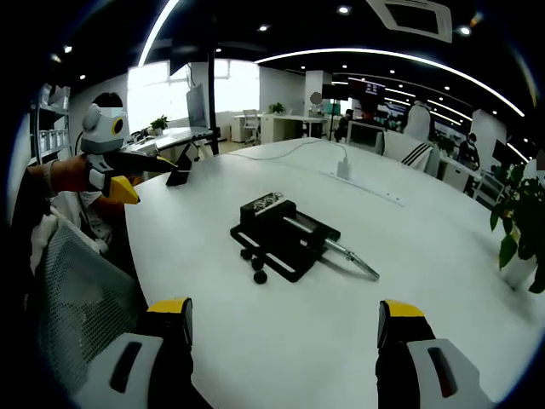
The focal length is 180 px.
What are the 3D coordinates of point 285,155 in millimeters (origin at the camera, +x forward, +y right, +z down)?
(750, 20, -259)

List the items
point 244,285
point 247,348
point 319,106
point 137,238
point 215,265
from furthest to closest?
point 319,106 > point 137,238 > point 215,265 > point 244,285 > point 247,348

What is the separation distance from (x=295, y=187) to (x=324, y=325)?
366 millimetres

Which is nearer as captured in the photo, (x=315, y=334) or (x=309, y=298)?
(x=315, y=334)

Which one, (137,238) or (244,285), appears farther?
(137,238)

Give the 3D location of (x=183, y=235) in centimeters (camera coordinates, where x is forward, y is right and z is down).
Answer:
(30.4, -18.3, 3.7)

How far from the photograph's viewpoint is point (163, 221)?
33.8 centimetres

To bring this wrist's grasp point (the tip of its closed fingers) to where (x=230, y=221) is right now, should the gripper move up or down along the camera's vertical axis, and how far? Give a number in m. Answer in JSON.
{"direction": "up", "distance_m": 0.050}

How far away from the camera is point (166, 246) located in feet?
0.91

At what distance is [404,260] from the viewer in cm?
26.0

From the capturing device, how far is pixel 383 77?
3.58m

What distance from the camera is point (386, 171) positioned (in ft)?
2.18

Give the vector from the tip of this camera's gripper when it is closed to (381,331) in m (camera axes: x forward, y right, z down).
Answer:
(-0.050, 0.052, 0.003)

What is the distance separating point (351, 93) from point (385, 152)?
1.91 meters

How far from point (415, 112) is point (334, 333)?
2187 millimetres

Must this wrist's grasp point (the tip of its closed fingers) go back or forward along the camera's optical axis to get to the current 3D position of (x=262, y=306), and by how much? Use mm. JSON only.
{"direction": "forward", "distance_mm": 76}

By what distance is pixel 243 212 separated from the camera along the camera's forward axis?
305mm

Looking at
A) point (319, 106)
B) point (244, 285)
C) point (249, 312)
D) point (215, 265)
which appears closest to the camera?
point (249, 312)

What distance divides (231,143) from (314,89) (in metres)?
2.91

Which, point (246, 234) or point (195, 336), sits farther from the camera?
point (246, 234)

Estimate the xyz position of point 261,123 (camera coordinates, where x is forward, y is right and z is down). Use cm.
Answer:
(380.1, -46.5, -213.0)

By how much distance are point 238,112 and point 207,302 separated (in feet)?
17.24

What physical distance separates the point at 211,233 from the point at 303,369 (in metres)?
0.26

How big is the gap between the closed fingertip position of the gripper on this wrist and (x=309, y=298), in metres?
0.10

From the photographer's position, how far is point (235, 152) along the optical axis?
788 mm

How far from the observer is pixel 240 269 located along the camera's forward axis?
0.25m

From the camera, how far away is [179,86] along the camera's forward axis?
10.139ft
